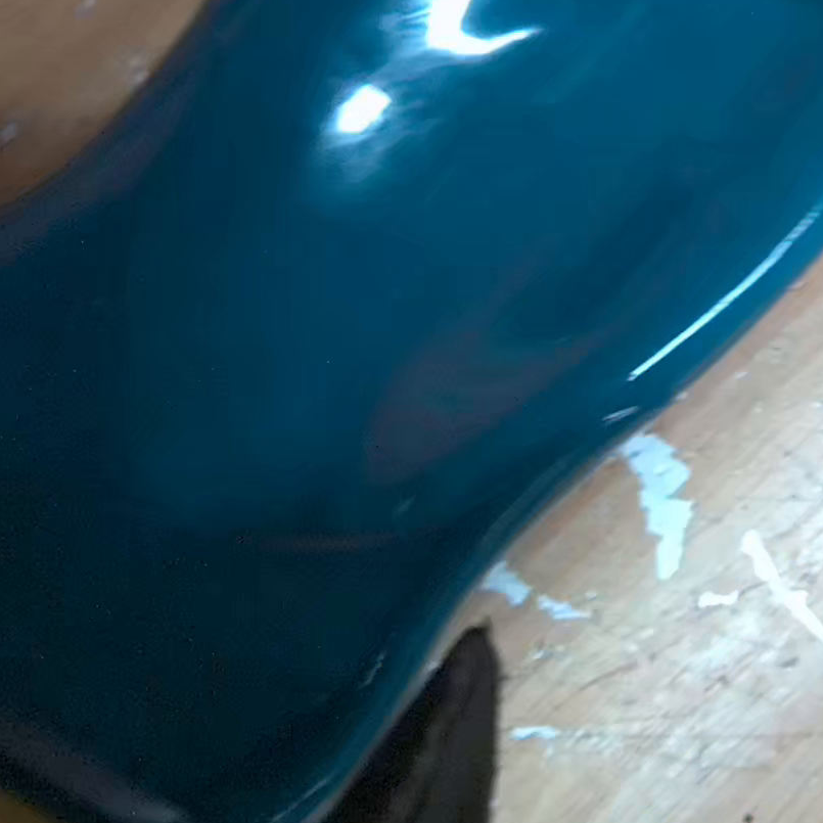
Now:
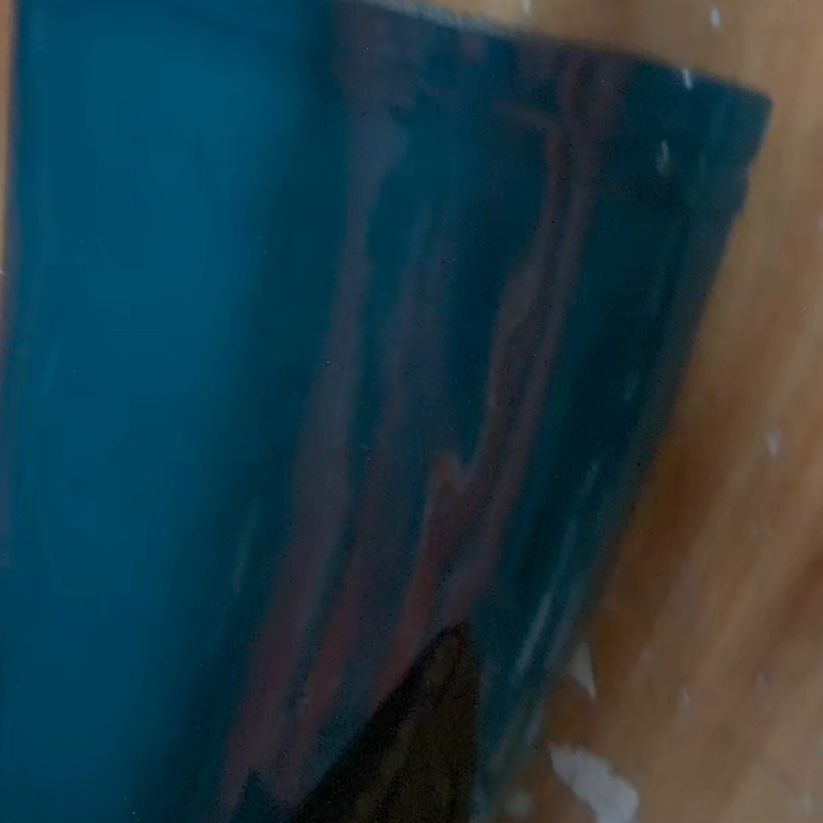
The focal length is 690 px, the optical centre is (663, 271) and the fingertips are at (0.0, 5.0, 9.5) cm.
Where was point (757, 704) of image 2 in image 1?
[809, 419]
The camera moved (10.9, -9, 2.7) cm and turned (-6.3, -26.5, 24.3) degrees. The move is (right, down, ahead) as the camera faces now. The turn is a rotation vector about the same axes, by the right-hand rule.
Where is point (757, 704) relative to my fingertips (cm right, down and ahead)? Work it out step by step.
Same point in image 1: (809, 419)
Lens distortion: small
Without the rotation = (809, 419) rotated by (6.3, 26.5, -24.3) degrees = (1244, 200)
Parallax in y = 200 - 704 = -504 px
Pixels from centre = 200 - 271 = -71 px
Depth = (focal length · move down - pixels from centre · move ahead) / parallax = (690 · (-9) - (-71) · 2.7) / (-504) = (-6210 - (-191.7)) / (-504) = -6018.3 / (-504) = 11.9 cm
Right of the camera ≈ 1.6 cm
Down from the camera ≈ 7.0 cm
Offset = (right, down, depth) - fingertips = (1.6, 7.0, 11.9) - (0.0, 5.0, 9.5) = (1.6, 2.0, 2.4) cm
If I closed now, would that point be between the fingertips? no
